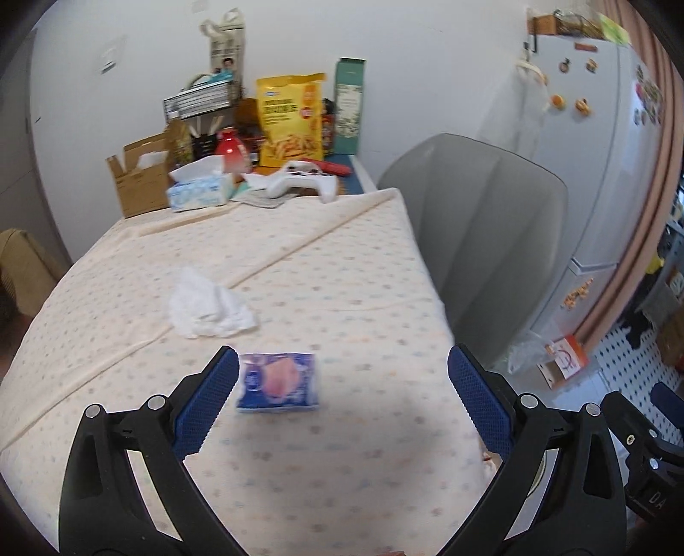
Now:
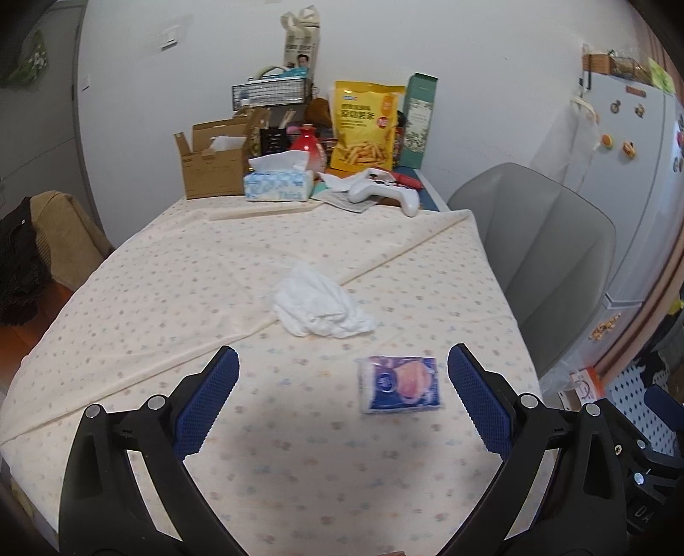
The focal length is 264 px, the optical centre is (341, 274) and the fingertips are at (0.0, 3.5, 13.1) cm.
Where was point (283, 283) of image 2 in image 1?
[175, 289]
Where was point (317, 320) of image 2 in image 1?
[199, 322]
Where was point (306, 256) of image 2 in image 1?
[210, 260]
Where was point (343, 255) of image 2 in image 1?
[244, 253]
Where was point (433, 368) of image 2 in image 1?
[307, 365]
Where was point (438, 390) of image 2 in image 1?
[313, 388]
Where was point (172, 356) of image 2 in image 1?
[95, 366]
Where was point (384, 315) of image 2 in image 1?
[274, 311]
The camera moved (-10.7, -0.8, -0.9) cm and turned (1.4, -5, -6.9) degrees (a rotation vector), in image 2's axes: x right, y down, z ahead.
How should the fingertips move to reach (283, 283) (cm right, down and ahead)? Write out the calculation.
Same point in image 1: (175, 289)
Lens distortion: too large to triangulate
Depth ~ 28.7 cm
Right of the camera ~ -6.5 cm
Down from the camera ~ 1.0 cm
Offset = (right, down, depth) - fingertips = (-6.5, 1.0, 28.7) - (0.0, 3.5, 13.1) = (-6.5, -2.5, 15.6) cm
Is that point where the fingertips would close? no
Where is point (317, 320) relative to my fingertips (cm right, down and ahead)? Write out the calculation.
Same point in image 1: (199, 322)
Lens distortion: too large to triangulate
Depth ~ 26.2 cm
Right of the camera = (x - centre x) * depth / focal length = (317 - 341) * 26.2 / 264 = -2.4 cm
Down from the camera = (y - centre y) * depth / focal length = (320 - 274) * 26.2 / 264 = 4.6 cm
Offset = (right, down, depth) - fingertips = (-2.4, 4.6, 26.2) - (0.0, 3.5, 13.1) = (-2.4, 1.1, 13.1) cm
Is that point where the fingertips would close? no
